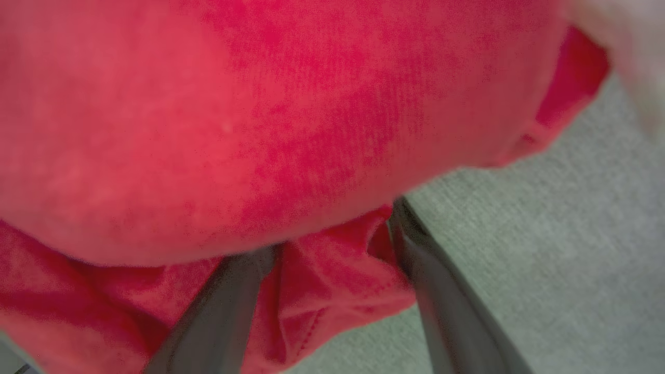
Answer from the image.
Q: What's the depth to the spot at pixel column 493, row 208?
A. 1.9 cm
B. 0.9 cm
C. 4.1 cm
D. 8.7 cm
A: D
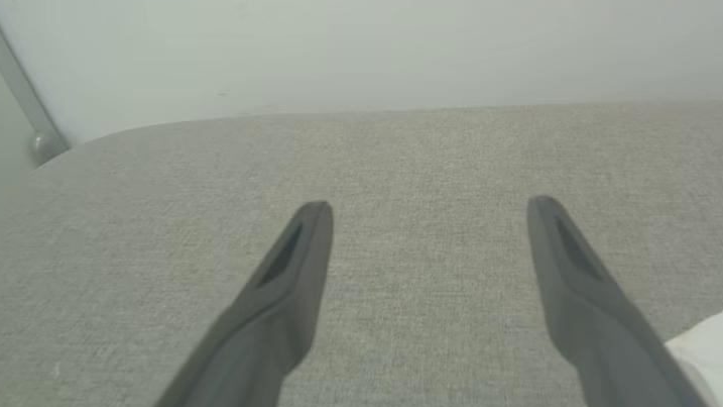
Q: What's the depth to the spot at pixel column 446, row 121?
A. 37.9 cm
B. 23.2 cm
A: A
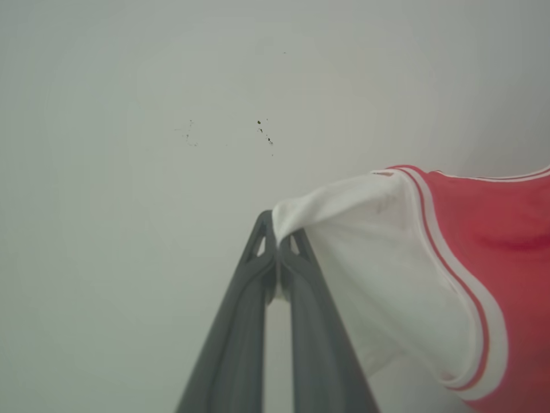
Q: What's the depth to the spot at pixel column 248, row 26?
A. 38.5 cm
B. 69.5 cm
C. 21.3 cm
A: A
